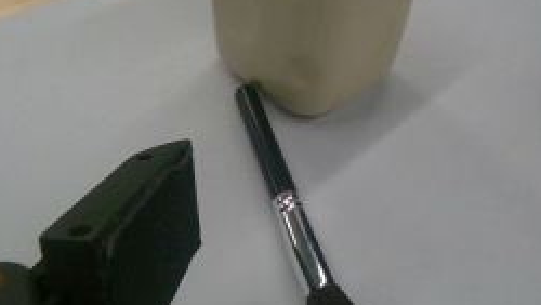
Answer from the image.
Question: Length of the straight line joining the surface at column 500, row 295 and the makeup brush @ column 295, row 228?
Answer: 3.5 inches

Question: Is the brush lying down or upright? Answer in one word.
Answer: Lying

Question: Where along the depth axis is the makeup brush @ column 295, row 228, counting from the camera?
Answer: 7.5 inches

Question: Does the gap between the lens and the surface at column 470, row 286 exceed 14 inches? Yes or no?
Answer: no

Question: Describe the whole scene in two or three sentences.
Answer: A brush with a black handle and a shiny silver metal collar lies on a pale grey-white surface, with its bristle end cut off by the bottom of the photo. Behind it is the lower part of a smooth beige object, like a cup or container, which casts a soft shadow. A black gripper finger comes in at the lower left.

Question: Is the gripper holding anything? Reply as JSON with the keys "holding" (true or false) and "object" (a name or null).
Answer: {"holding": false, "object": null}

